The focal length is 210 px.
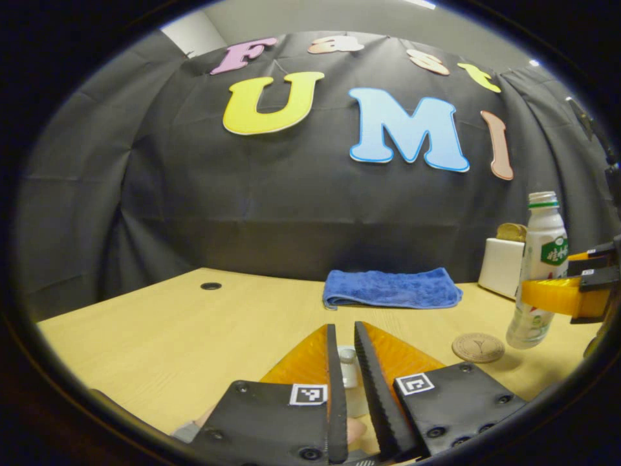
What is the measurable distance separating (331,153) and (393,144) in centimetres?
17.6

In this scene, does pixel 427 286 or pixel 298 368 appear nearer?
pixel 298 368

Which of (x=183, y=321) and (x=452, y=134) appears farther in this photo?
(x=452, y=134)

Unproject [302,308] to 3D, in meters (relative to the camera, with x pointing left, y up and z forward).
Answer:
(0.018, -0.174, 0.391)

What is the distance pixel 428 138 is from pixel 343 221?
0.379 m

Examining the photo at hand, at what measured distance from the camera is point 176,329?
0.801 ft

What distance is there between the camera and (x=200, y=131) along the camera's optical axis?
54.9 centimetres

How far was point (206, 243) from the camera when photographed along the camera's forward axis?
60.4 cm

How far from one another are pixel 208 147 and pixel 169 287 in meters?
0.485

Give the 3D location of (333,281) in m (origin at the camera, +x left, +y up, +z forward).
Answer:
(-0.056, -0.134, 0.486)

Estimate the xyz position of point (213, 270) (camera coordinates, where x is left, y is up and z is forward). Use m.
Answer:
(0.319, -0.139, 0.607)

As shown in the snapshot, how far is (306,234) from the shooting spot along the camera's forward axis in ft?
1.804

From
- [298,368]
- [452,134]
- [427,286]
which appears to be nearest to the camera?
[298,368]

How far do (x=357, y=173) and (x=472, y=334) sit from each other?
495 mm

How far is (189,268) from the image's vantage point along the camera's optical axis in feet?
2.088

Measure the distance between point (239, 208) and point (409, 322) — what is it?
0.534 m

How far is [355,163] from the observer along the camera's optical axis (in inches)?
20.03

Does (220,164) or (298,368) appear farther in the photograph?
(220,164)

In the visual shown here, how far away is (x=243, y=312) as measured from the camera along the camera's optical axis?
1.144ft

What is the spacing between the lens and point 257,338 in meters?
0.267

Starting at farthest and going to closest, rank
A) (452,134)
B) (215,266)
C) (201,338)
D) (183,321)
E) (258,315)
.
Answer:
(215,266), (452,134), (258,315), (183,321), (201,338)

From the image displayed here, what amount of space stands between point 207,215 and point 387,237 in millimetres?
533

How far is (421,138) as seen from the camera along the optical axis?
46.2cm
